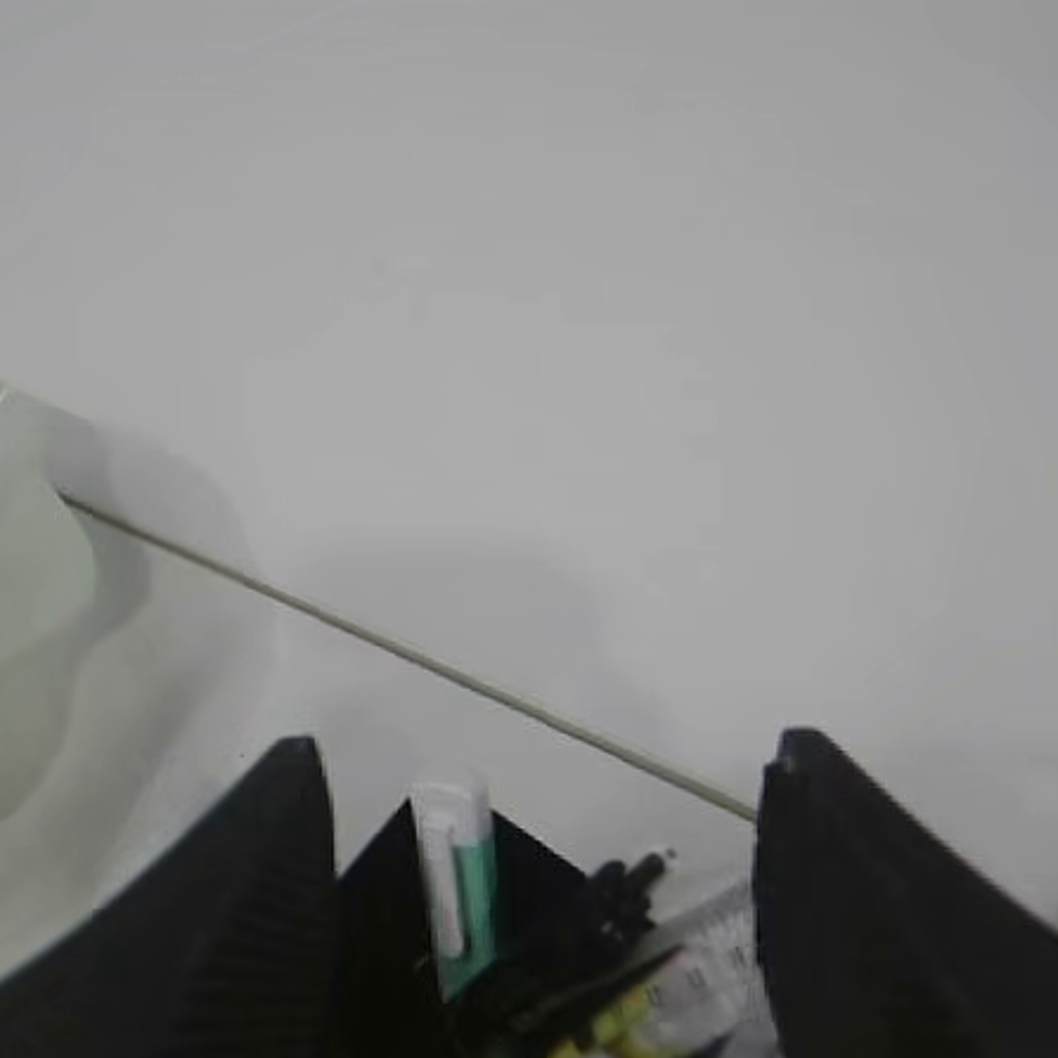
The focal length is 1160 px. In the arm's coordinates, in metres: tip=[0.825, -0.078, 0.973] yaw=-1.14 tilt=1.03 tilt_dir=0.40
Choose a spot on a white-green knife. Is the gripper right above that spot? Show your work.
White-green knife: pixel (455, 874)
Where the gripper would land: (506, 1023)
Gap right in the image ≈ -0.010 m
Gap up in the image ≈ 0.024 m
Image right, in the arm's axes = (cos(yaw), sin(yaw)) = (cos(-1.14), sin(-1.14)) = (0.418, -0.909)
Image up, in the arm's axes = (-sin(yaw), cos(yaw)) = (0.909, 0.418)
Move = gap right × image right + gap up × image up = -0.010 × (0.418, -0.909) + 0.024 × (0.909, 0.418) = (0.018, 0.019) m
New position = tip + move = (0.825, -0.078) + (0.018, 0.019) = (0.843, -0.059) m
Length of the move = √(0.018² + 0.019²) = 0.026 m
Lined up (within 0.02 m)? 0.026 ≥ 0.02, so no
